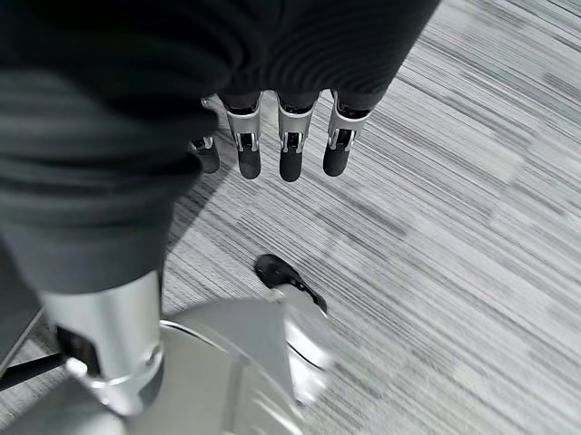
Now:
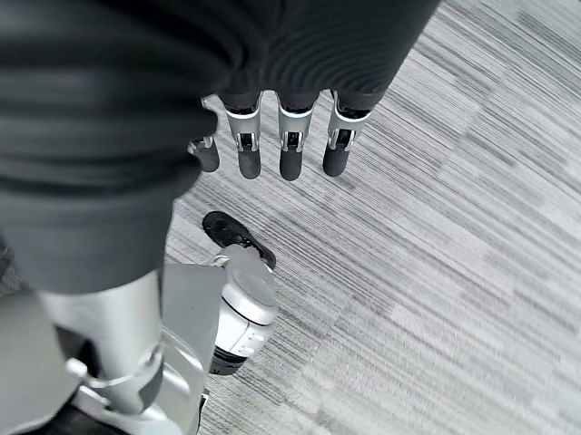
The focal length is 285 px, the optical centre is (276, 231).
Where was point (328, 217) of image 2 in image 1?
[380, 262]
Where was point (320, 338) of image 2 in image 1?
[376, 398]
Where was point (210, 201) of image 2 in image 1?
[259, 245]
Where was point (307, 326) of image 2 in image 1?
[362, 383]
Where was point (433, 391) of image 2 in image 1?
out of view
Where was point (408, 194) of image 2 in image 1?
[462, 242]
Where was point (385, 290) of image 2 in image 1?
[446, 344]
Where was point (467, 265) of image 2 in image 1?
[531, 318]
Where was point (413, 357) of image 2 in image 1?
[482, 424]
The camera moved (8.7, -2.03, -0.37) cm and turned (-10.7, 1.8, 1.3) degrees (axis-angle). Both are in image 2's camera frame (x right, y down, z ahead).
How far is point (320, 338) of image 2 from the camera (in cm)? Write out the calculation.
Match in image 1: (376, 398)
Lens distortion: small
With the camera's turn undone = (376, 398) rotated by (10.7, -1.8, -1.3) degrees = (361, 330)
Disparity in x = 361 - 320 = 41 px
Pixels from centre = 361 - 276 = 85 px
Depth = (focal length * move right - pixels from centre * move ahead) / disparity = (285 * 8.7 - 85 * (-0.37)) / 41 = (2479.5 - (-31.45)) / 41 = 2510.95 / 41 = 61.2 cm
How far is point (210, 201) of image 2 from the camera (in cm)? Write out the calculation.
Match in image 1: (259, 245)
Lens distortion: small
With the camera's turn undone = (259, 245) rotated by (10.7, -1.8, -1.3) degrees = (250, 192)
Disparity in x = 250 - 210 = 40 px
Pixels from centre = 250 - 276 = -26 px
Depth = (focal length * move right - pixels from centre * move ahead) / disparity = (285 * 8.7 - (-26) * (-0.37)) / 40 = (2479.5 - 9.62) / 40 = 2469.88 / 40 = 61.7 cm
